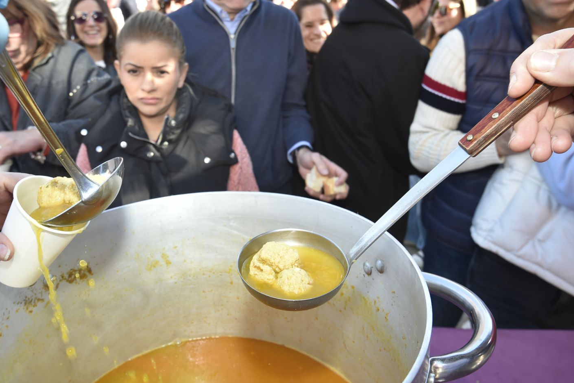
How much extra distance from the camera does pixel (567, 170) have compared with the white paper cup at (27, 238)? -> 211 millimeters
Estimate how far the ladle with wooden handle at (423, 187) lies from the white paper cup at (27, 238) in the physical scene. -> 317 millimeters
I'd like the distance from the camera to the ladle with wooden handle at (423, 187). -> 412 millimeters
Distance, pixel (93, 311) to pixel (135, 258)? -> 71 millimeters
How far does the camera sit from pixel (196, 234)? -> 544 millimeters
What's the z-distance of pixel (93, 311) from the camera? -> 539 millimeters
